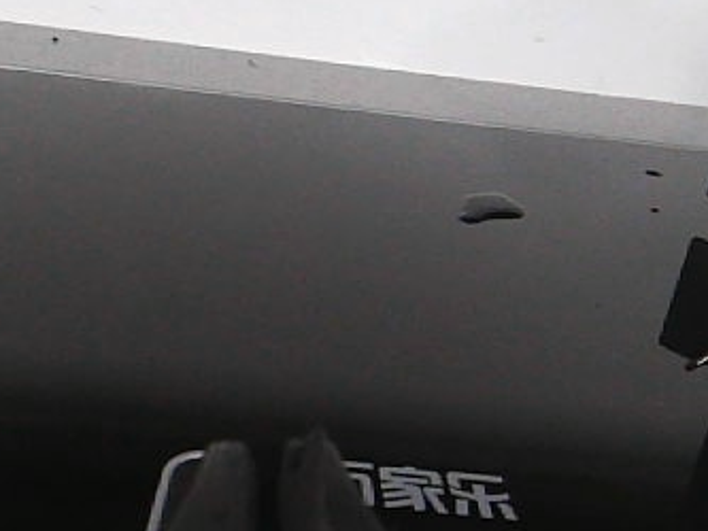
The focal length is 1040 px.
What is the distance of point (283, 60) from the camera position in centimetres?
54.9

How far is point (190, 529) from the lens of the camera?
0.266ft

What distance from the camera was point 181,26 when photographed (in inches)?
21.43

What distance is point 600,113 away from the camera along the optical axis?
55.2 cm

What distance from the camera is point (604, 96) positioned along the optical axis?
0.58 meters

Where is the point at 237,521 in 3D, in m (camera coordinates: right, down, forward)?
(-0.009, 0.021, 0.085)

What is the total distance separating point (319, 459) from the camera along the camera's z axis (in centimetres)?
9.4

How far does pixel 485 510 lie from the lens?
0.25m

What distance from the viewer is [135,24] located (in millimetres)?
541
